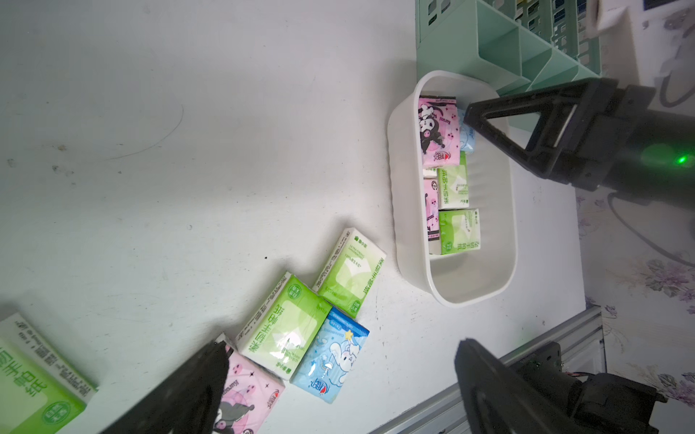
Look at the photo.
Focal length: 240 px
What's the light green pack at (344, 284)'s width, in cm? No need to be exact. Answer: 5 cm
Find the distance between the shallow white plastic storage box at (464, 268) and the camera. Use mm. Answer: 352 mm
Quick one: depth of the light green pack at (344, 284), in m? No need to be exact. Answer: 0.25 m
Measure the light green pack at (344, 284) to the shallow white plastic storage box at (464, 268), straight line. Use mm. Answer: 205 mm
